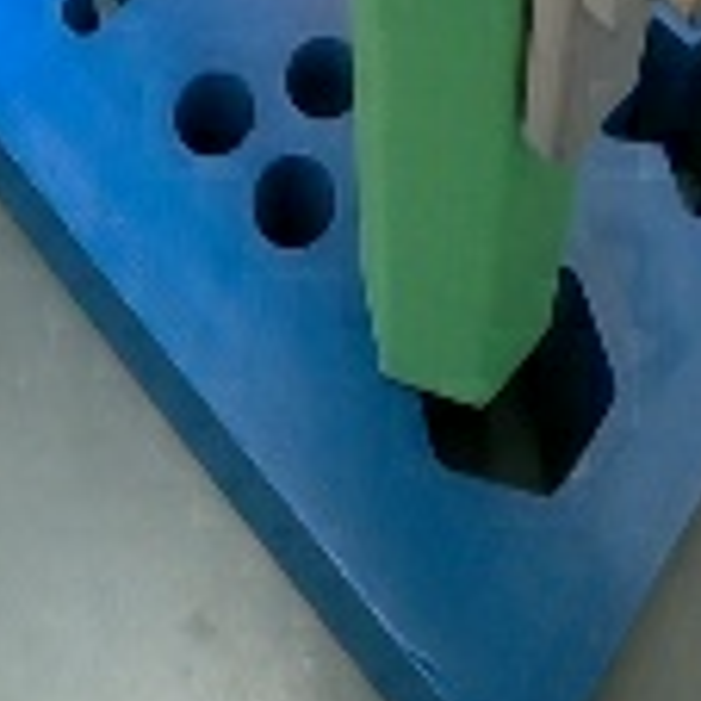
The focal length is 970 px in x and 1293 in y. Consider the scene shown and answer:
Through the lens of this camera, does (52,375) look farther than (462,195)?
Yes

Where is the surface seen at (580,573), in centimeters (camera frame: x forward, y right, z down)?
(18.7, 4.4, 3.2)

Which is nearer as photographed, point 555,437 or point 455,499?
point 455,499

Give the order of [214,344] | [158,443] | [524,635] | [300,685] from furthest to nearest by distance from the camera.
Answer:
1. [158,443]
2. [300,685]
3. [214,344]
4. [524,635]

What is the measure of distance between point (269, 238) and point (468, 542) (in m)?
0.076

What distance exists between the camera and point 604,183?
216 mm

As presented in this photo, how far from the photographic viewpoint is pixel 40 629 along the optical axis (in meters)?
0.239

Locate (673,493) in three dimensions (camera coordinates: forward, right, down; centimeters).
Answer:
(19.1, 6.4, 2.1)

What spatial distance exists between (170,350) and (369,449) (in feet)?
0.145

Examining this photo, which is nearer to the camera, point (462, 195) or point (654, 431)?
point (462, 195)

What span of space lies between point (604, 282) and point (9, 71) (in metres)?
0.143

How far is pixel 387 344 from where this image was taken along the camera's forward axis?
0.187 meters

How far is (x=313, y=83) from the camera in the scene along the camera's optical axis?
0.787ft

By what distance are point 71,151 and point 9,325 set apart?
0.058 meters

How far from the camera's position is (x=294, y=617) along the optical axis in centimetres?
23.8

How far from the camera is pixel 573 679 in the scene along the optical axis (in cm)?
18.0

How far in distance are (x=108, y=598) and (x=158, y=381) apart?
0.136 ft

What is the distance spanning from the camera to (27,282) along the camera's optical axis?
26.9 centimetres

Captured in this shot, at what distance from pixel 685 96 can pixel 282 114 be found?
106 millimetres

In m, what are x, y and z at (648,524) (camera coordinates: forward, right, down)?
(0.190, 0.058, 0.025)

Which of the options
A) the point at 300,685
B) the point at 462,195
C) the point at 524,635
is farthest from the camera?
the point at 300,685

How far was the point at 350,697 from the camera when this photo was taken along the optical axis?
9.12 inches

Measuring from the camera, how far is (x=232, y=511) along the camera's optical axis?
247mm
